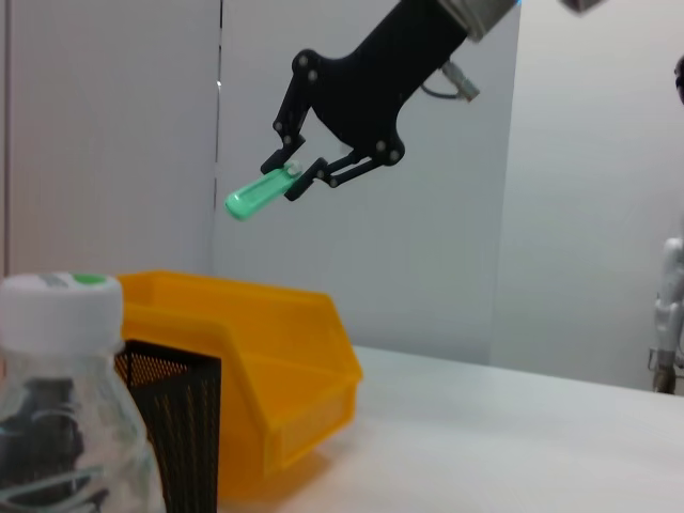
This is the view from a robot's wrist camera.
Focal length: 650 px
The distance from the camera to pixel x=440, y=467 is 19.5 in.
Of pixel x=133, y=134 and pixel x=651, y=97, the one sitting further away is pixel x=651, y=97.
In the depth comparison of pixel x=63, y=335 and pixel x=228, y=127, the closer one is pixel x=63, y=335.
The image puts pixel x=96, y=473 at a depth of 6.9 in.
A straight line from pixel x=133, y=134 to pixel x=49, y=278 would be 22.1 in long.
